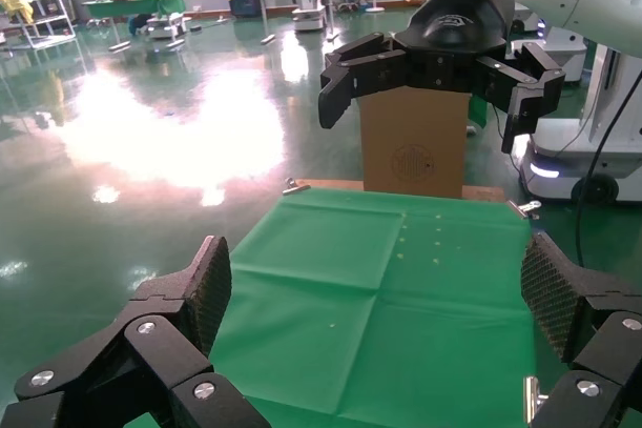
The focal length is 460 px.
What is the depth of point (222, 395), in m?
0.09
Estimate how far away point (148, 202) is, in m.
2.22
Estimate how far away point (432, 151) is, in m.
1.60
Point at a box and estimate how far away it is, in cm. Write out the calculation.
Pixel: (411, 117)
Edge pixels: (362, 137), (465, 145)
Apparent span = √((465 − 362)² + (145 − 137)²) = 103 px
Actual span ≈ 35.5 cm
Depth = focal length × actual span / apparent span = 460 × 35.5 / 103 = 158.5 cm
